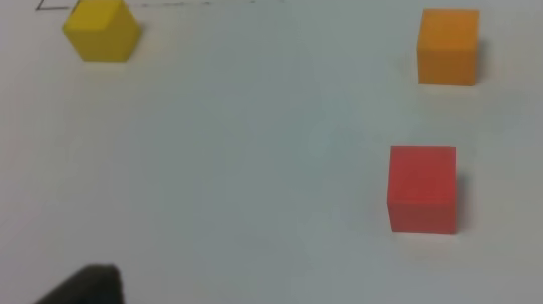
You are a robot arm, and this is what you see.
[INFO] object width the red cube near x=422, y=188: 4cm
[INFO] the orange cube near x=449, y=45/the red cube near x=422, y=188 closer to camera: the red cube
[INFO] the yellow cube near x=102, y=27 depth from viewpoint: 50cm
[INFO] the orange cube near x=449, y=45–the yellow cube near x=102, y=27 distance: 28cm
